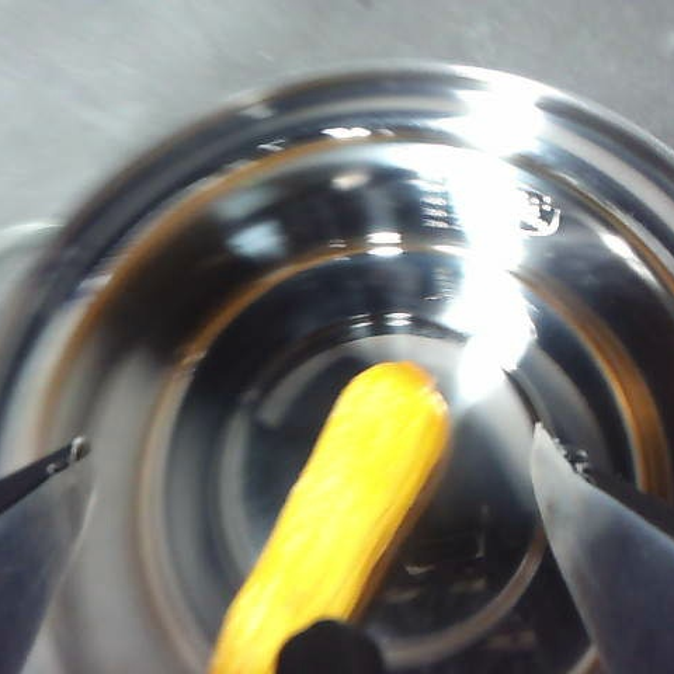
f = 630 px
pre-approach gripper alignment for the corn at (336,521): right 0.6 centimetres / down 5.6 centimetres
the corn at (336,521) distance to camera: 20.2 centimetres
